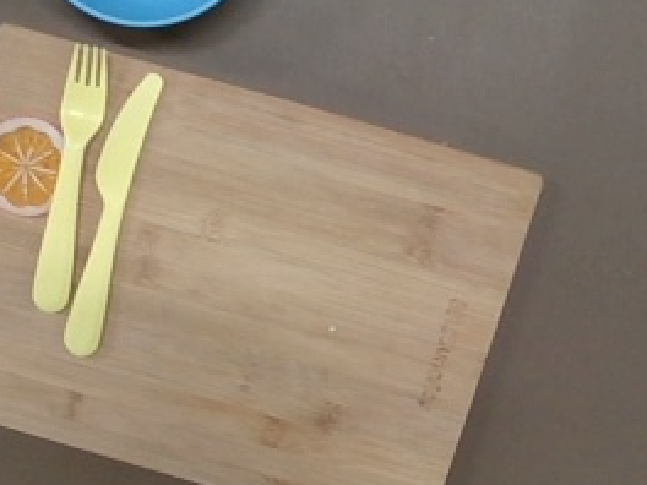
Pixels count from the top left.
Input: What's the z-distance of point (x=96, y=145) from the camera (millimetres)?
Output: 551
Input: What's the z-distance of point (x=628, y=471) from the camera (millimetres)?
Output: 598
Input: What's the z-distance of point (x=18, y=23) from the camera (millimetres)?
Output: 554
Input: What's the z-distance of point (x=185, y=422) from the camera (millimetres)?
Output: 576
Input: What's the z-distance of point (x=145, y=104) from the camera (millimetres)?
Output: 548
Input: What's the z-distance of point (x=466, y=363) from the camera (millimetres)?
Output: 576
